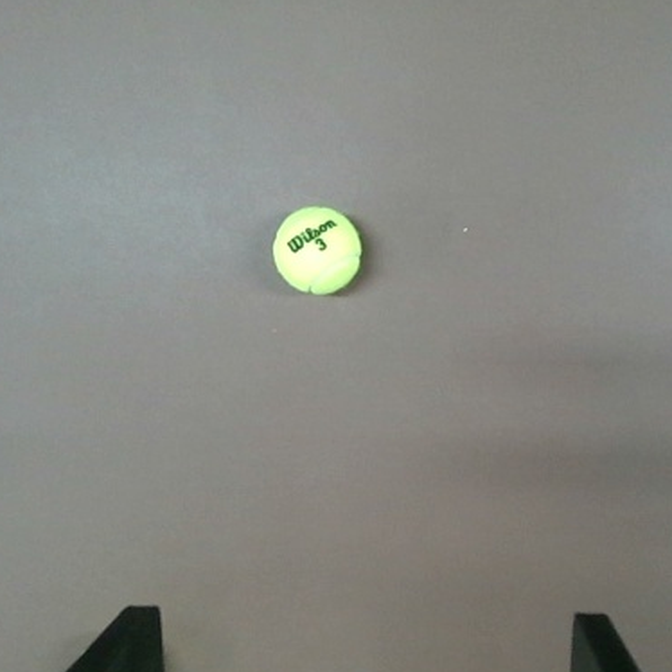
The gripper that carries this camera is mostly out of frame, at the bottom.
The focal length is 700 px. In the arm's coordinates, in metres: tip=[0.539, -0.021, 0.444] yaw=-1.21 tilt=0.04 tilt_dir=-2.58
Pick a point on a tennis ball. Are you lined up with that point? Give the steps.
Tennis ball: at (317, 241)
Where the gripper would land: (395, 393)
Gap right in the picture ≈ -0.056 m
Gap up in the picture ≈ 0.127 m
Picture right, in the arm's axes = (cos(yaw), sin(yaw)) = (cos(-1.21), sin(-1.21)) = (0.353, -0.936)
Picture up, in the arm's axes = (-sin(yaw), cos(yaw)) = (0.936, 0.353)
Move = gap right × picture right + gap up × picture up = -0.056 × (0.353, -0.936) + 0.127 × (0.936, 0.353) = (0.099, 0.097) m
Target = tip + move = (0.539, -0.021) + (0.099, 0.097) = (0.638, 0.076) m
Distance to move = √(0.099² + 0.097²) = 0.139 m
Lined up (within 0.02 m)? 0.139 ≥ 0.02, so no
